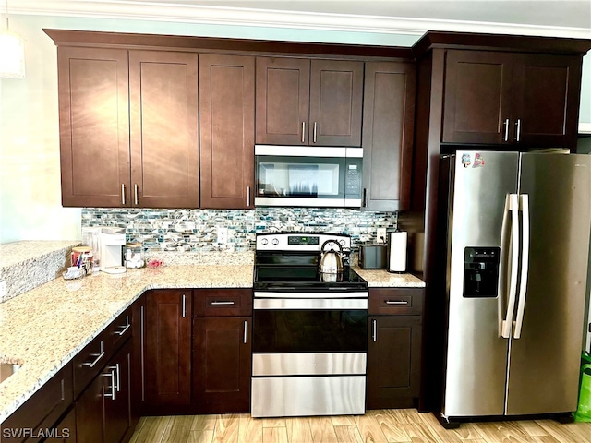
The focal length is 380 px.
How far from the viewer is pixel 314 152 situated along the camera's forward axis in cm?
264

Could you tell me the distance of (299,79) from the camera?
261cm

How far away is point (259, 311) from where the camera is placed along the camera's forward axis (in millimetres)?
2379

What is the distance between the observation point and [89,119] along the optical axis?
2.51m

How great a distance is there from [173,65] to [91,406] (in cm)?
204

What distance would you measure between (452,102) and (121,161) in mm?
2209

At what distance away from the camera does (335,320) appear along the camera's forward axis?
7.98 feet

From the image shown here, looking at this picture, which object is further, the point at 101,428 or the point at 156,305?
the point at 156,305

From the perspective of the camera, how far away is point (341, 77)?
2.64 m

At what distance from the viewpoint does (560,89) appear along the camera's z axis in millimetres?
2529

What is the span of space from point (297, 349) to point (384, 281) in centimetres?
72

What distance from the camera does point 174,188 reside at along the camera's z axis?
261 cm

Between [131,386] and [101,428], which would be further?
[131,386]

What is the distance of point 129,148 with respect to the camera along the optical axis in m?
2.54

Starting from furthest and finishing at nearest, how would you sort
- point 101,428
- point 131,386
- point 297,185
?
point 297,185 → point 131,386 → point 101,428

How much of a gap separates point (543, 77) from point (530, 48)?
213 millimetres

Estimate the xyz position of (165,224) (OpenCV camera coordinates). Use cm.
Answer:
(-98, 2, 288)

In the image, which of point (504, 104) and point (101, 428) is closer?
point (101, 428)

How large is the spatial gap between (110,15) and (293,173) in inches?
68.5

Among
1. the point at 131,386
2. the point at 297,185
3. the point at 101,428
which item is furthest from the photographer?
the point at 297,185

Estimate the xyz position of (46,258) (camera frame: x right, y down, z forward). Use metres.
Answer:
(-1.51, 0.23, 2.31)

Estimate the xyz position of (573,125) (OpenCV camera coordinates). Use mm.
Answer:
(1865, -646, 2549)

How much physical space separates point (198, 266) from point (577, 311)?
2.55m
